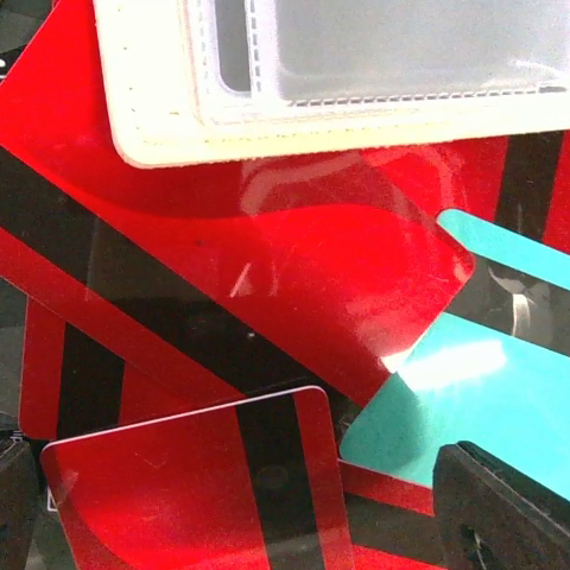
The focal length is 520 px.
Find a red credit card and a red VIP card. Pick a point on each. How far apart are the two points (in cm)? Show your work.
Red credit card: at (258, 273), depth ≈ 9.2 cm
Red VIP card: at (202, 489), depth ≈ 9.9 cm
Difference across the image ≈ 4.3 cm
Depth difference = 9.9 − 9.2 = 0.7 cm
Straight-line distance = √(difference across the image² + depth difference²) = √(4.3² + 0.7²) = 4.4 cm
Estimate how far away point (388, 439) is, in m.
0.10
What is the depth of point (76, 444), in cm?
9.5
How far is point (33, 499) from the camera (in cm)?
9.3
